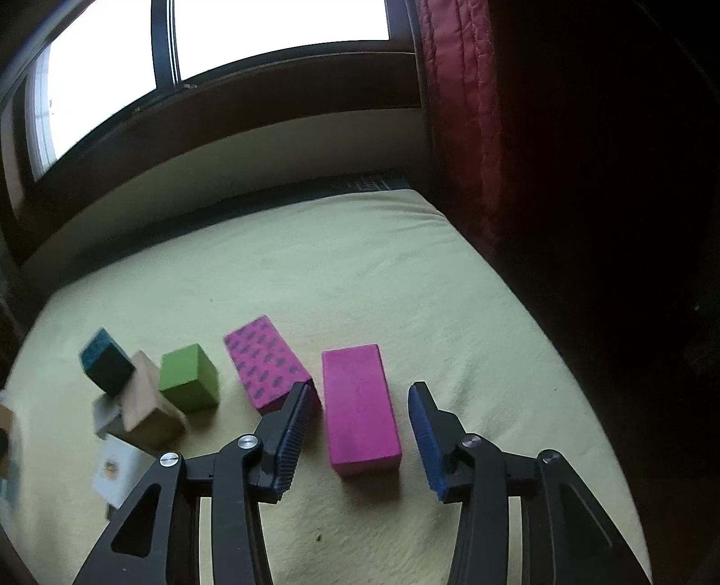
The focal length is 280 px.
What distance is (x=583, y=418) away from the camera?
4.41 inches

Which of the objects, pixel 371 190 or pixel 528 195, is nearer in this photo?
pixel 528 195

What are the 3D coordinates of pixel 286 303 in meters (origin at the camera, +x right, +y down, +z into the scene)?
(-0.054, -0.011, 0.198)

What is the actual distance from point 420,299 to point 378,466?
11.6cm

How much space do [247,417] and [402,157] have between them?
1.627 ft

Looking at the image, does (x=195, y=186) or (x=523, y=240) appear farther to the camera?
(x=195, y=186)

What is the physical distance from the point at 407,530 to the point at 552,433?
87 millimetres

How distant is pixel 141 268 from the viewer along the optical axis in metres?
0.29

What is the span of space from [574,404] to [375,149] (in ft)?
1.61

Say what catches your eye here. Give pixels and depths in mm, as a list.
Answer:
- green block (189, 378): 130 mm
- plain magenta block (360, 407): 115 mm
- dotted magenta block (266, 365): 130 mm

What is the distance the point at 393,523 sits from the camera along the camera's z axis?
94 mm

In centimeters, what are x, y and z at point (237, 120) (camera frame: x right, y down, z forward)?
(-21.0, -33.7, 35.2)

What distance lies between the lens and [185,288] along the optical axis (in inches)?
9.20

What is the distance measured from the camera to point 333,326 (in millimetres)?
178

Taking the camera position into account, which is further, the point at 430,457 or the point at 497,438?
the point at 497,438

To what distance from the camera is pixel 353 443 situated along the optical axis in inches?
4.10

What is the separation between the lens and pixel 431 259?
8.61 inches

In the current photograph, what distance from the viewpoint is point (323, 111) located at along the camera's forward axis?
379 mm
